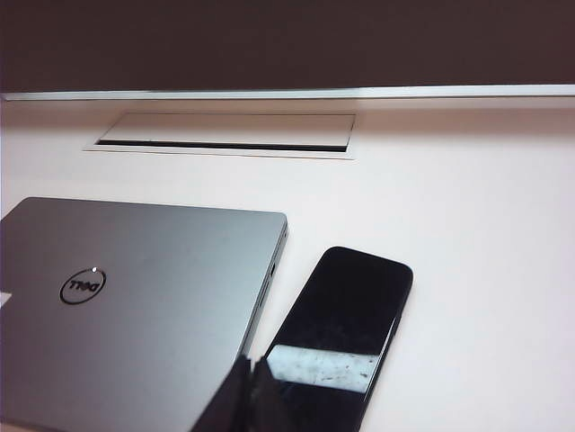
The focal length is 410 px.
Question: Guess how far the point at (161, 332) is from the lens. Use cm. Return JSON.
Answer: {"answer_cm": 31.8}

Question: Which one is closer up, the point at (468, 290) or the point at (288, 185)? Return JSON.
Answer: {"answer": "point at (468, 290)"}

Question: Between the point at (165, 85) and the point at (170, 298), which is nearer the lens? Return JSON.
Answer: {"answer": "point at (170, 298)"}

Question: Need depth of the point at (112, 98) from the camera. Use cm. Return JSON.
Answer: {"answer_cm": 72.1}

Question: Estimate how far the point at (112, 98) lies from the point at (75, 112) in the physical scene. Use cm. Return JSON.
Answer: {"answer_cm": 6.5}

